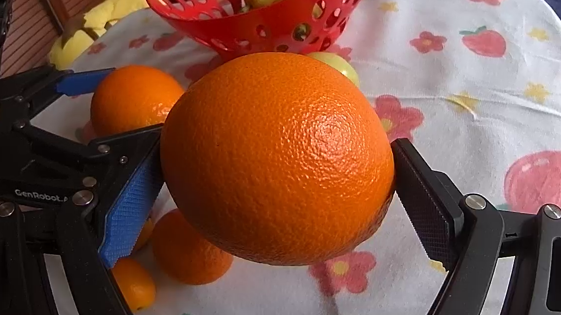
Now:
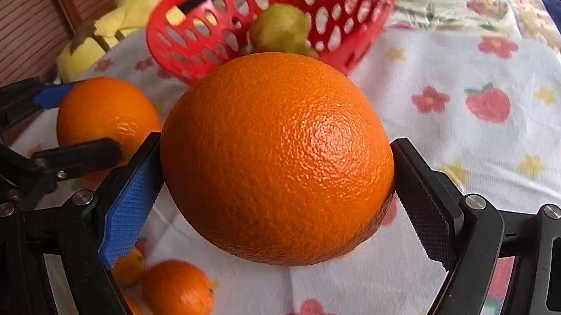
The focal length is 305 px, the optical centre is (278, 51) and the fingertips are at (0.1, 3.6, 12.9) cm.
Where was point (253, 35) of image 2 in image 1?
out of view
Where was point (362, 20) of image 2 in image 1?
out of view
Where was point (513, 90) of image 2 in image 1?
[506, 31]
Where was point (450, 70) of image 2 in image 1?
[442, 17]
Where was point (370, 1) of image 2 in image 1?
out of view
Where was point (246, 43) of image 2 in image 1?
[241, 6]
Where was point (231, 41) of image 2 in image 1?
[226, 8]
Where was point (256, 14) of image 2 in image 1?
out of view
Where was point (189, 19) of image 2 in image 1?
out of view
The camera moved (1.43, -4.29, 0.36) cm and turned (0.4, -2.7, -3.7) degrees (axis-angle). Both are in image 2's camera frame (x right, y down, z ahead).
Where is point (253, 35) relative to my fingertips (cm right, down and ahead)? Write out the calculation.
In image 1: out of view, so can't triangulate
Depth by eye ≈ 33.4 cm
Right of the camera = (x - centre x) × depth / focal length = (253 - 278) × 33.4 / 305 = -2.7 cm
Down from the camera = (y - centre y) × depth / focal length = (35 - 51) × 33.4 / 305 = -1.8 cm
From the fingertips = (right, down, depth) - fingertips = (-2.7, -1.8, 33.4) - (0.1, 3.6, 12.9) = (-2.8, -5.4, 20.5) cm
Between the fingers? no
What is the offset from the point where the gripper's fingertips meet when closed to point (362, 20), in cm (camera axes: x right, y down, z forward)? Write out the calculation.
In image 1: out of view, so can't triangulate
Depth by eye ≈ 30.9 cm
Right of the camera ≈ 8.8 cm
Down from the camera ≈ -3.2 cm
From the fingertips = (right, down, depth) - fingertips = (8.8, -3.2, 30.9) - (0.1, 3.6, 12.9) = (8.7, -6.8, 18.0) cm
Between the fingers? no
